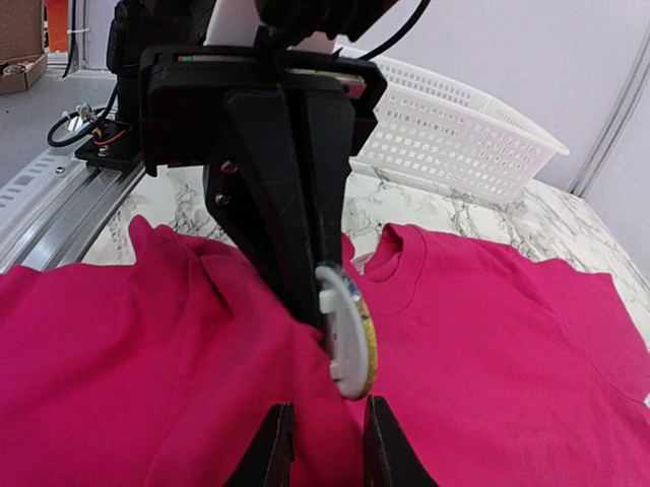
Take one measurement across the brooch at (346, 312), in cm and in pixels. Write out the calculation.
Physical span ≈ 3.8 cm
Edges: (339, 266), (360, 399)
Span in the image = √((360 - 339)² + (399 - 266)²) = 135 px
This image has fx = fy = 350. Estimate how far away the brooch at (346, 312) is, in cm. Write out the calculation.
Depth = focal length × physical span / span in the image = 350 × 3.8 / 135 = 9.9 cm
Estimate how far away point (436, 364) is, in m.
0.195
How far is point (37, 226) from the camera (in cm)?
20.7
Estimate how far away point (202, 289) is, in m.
0.185
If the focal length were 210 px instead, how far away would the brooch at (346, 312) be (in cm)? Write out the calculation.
Depth = focal length × physical span / span in the image = 210 × 3.8 / 135 = 5.9 cm
